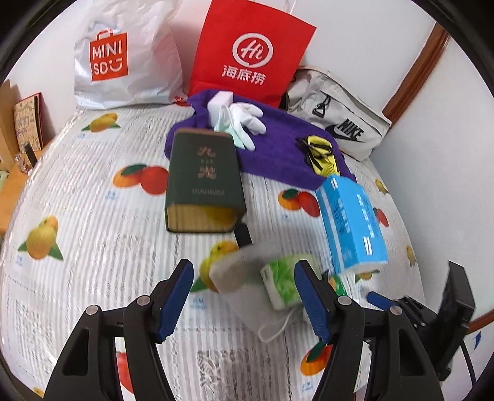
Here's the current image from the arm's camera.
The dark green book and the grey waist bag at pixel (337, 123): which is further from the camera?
grey waist bag
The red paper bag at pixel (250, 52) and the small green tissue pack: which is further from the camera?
red paper bag
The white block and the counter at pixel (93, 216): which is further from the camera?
white block
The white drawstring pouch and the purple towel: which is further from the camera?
purple towel
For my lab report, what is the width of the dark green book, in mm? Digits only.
77
